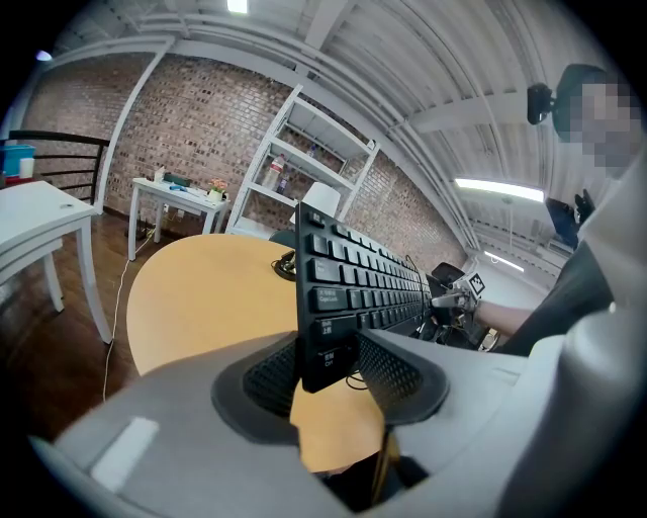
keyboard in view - yep
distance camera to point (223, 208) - 1.51 metres
